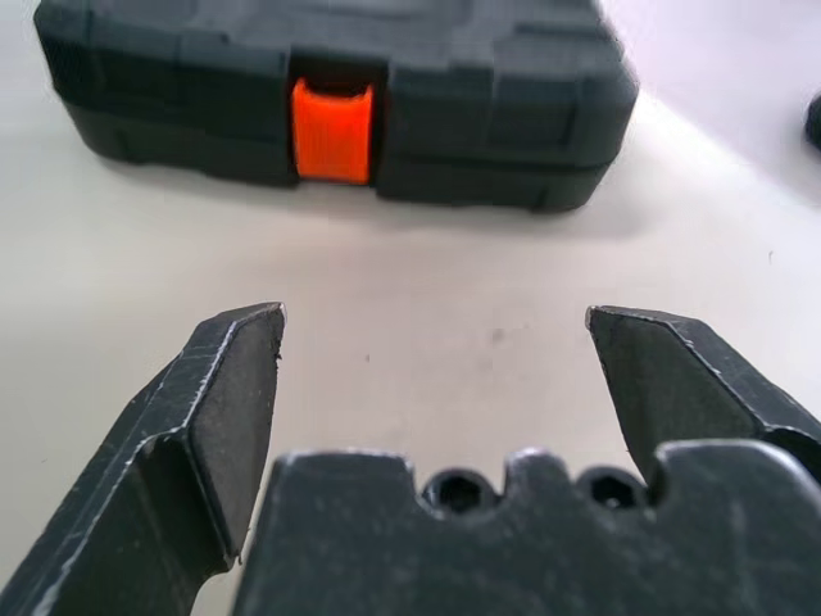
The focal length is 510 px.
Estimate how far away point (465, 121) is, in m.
0.19
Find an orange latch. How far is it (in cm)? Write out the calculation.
Pixel: (331, 125)
Edges: (328, 179), (332, 95)
Size in pixels = √((332 − 328)² + (179 − 95)²) = 84 px
Real size ≈ 3.2 cm
Distance = focal length × real size ÷ size in pixels = 510 × 3.2 ÷ 84 = 19.4 cm
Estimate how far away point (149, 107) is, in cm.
18.8
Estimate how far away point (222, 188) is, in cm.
20.9
